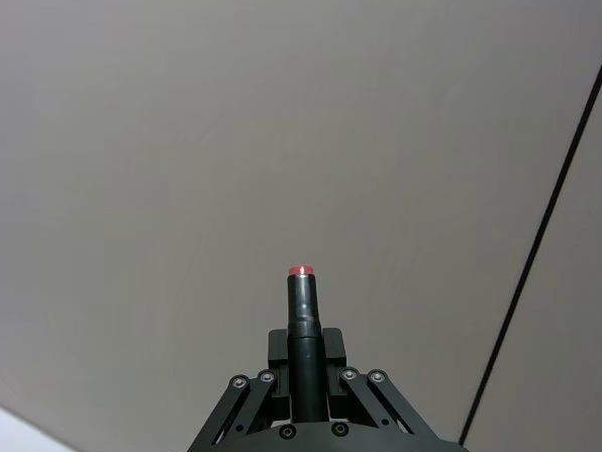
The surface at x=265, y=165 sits 30.4 cm from the camera.
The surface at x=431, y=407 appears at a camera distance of 29.3 cm.
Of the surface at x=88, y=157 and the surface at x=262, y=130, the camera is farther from the surface at x=88, y=157.
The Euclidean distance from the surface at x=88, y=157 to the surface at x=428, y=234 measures 30.6 cm.
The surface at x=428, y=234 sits 26.9 cm from the camera.
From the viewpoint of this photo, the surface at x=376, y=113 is 26.5 cm away.
